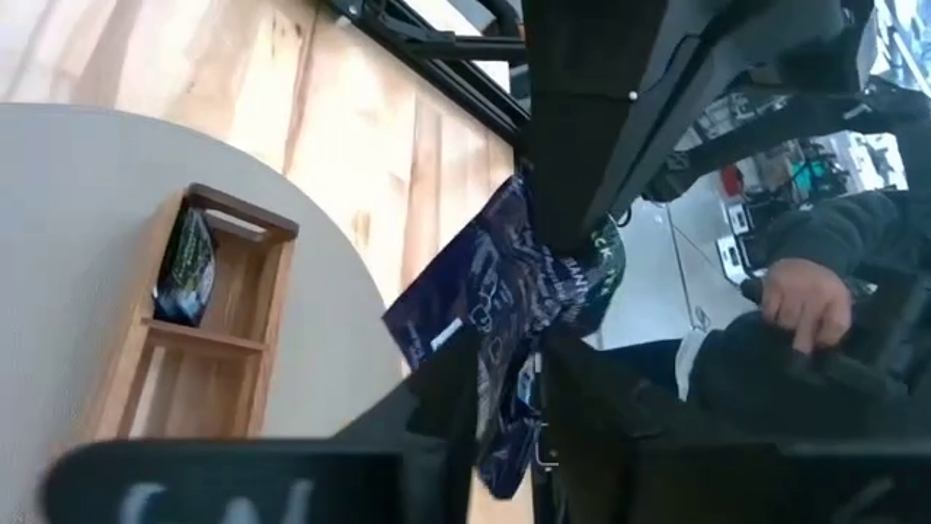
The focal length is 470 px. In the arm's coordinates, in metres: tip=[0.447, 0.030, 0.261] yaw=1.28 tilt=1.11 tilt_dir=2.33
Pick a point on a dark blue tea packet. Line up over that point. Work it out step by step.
Dark blue tea packet: pixel (488, 315)
Where the gripper would land: (160, 467)
Gap right in the picture ≈ 0.005 m
Gap up in the picture ≈ 0.014 m
Picture right, in the arm's axes = (cos(yaw), sin(yaw)) = (cos(1.28), sin(1.28)) = (0.287, 0.958)
Picture up, in the arm's axes = (-sin(yaw), cos(yaw)) = (-0.958, 0.287)
Move = gap right × picture right + gap up × picture up = 0.005 × (0.287, 0.958) + 0.014 × (-0.958, 0.287) = (-0.012, 0.009) m
New position = tip + move = (0.447, 0.030) + (-0.012, 0.009) = (0.435, 0.039) m
Length of the move = √((-0.012)² + 0.009²) = 0.015 m
Lined up already (within 0.02 m)? 0.015 < 0.02, so yes
